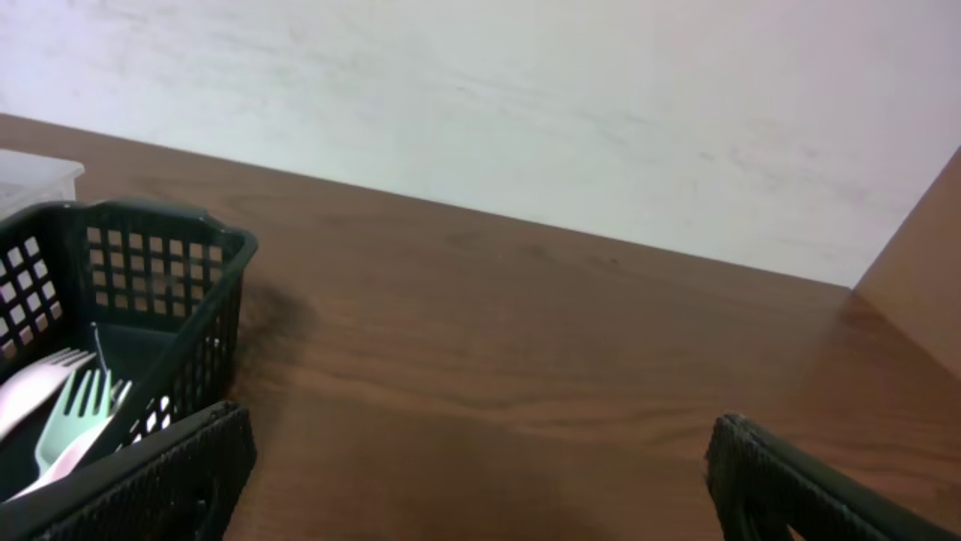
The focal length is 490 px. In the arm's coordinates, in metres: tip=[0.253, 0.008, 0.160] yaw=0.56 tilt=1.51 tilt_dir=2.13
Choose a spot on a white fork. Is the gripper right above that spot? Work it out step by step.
White fork: at (35, 382)
Spot straight below the gripper: below the image
Error right in the image ≈ -0.225 m
Error up in the image ≈ 0.134 m
Image right, in the arm's axes = (cos(yaw), sin(yaw)) = (cos(0.56), sin(0.56)) = (0.847, 0.531)
Image up, in the arm's axes = (-sin(yaw), cos(yaw)) = (-0.531, 0.847)
Move = error right × image right + error up × image up = -0.225 × (0.847, 0.531) + 0.134 × (-0.531, 0.847) = (-0.262, -0.006) m
Goal = tip + move = (0.253, 0.008) + (-0.262, -0.006) = (-0.009, 0.002) m
Distance to move = √((-0.262)² + (-0.006)²) = 0.262 m
Lined up (within 0.02 m)? 0.262 ≥ 0.02, so no
